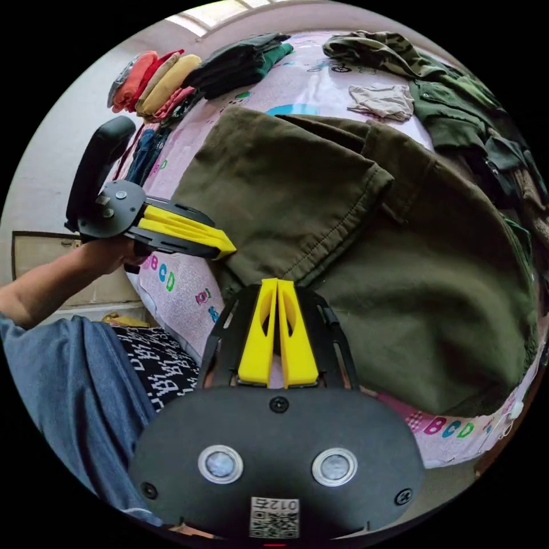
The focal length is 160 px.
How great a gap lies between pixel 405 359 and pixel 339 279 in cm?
13.4

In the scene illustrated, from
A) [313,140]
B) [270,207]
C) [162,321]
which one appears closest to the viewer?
[313,140]

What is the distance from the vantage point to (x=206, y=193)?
27.6 cm

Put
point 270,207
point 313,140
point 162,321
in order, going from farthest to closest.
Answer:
point 162,321
point 270,207
point 313,140

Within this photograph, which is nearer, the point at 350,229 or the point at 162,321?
the point at 350,229

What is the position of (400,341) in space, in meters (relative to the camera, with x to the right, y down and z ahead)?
(0.150, 0.074, 0.151)

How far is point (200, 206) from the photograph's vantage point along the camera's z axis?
10.93 inches

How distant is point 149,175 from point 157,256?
1.788 ft

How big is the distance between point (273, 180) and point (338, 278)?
173mm

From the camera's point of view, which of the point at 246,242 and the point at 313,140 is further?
the point at 246,242

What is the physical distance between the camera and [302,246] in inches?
8.14

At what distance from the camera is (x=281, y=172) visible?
0.677 feet

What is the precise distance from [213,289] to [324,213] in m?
0.250

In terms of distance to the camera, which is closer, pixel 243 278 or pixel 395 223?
pixel 395 223

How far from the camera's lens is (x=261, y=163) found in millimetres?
218

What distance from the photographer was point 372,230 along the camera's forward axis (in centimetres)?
18.3

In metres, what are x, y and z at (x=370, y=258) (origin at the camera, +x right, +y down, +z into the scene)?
(0.121, -0.027, 0.183)

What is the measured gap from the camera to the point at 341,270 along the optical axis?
0.199 m

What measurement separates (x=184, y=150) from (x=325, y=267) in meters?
0.637

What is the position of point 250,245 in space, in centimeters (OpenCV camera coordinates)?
(-3.8, -5.1, 23.6)

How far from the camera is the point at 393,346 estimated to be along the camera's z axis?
153 mm

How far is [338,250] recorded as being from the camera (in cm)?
19.2

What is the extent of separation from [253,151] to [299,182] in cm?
10.8
